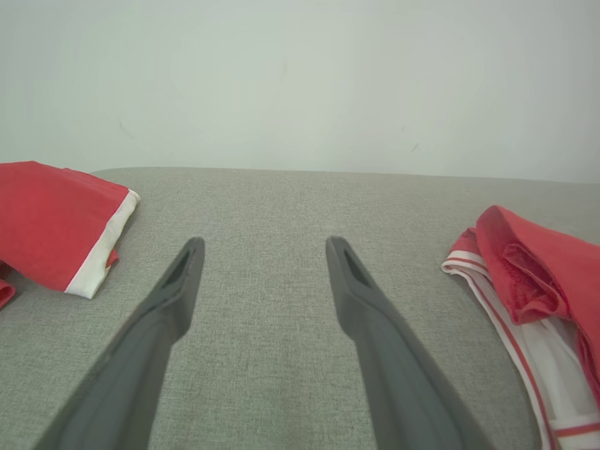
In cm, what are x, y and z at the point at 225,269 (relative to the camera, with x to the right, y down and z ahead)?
(-6.4, 3.8, 25.2)

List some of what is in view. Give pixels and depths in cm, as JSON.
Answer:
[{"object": "folded garment", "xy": [568, 294], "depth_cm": 19.2}]

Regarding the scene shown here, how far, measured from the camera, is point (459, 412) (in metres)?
0.058

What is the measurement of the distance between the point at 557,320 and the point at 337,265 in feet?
0.645

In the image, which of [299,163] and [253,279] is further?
[299,163]

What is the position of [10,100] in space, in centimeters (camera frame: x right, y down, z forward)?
(-57.6, -25.2, 52.4)

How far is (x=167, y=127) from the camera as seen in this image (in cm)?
57.8

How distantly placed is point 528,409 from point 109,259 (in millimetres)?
315

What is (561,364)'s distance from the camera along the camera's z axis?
0.189m

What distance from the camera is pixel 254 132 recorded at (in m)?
0.597

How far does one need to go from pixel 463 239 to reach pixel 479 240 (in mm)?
21

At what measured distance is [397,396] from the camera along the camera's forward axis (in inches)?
2.52

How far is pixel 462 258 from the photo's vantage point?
0.265 metres

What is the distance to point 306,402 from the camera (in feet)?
0.571

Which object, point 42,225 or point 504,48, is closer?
point 42,225

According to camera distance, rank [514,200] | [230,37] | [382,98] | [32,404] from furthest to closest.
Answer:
[382,98], [230,37], [514,200], [32,404]

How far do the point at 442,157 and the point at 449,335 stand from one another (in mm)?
514

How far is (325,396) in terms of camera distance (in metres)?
0.178
